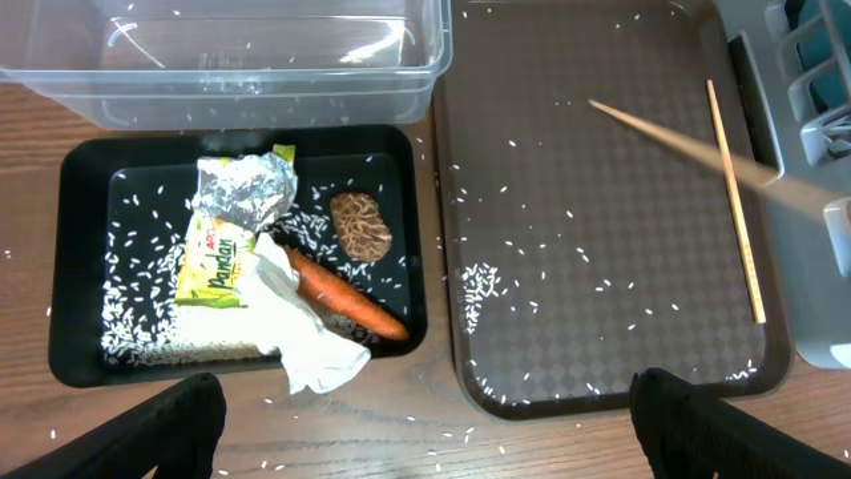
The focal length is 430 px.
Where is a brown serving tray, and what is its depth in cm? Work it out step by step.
Location: (565, 190)
Endpoints: (444, 216), (724, 187)
Span in the image = √((724 - 444)² + (216 - 187)²) = 281 px
Real span ≈ 27.2 cm
Distance from the camera = focal length · real span / span in the image = 430 · 27.2 / 281 = 41.6 cm
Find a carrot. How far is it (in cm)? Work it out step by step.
Location: (323, 288)
Endpoints: (299, 273), (406, 338)
Span in the image = √((406 - 299)² + (338 - 273)²) = 125 px
Real span ≈ 9.8 cm
Distance from the camera = focal length · real span / span in the image = 430 · 9.8 / 125 = 33.7 cm
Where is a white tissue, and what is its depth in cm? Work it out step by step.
Location: (323, 358)
Endpoints: (244, 271), (341, 385)
Span in the image = √((341 - 244)² + (385 - 271)²) = 150 px
Real span ≈ 10.3 cm
Distance from the camera = focal length · real span / span in the image = 430 · 10.3 / 150 = 29.5 cm
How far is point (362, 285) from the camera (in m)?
0.36
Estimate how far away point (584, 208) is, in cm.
39.5
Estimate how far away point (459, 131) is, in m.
0.40
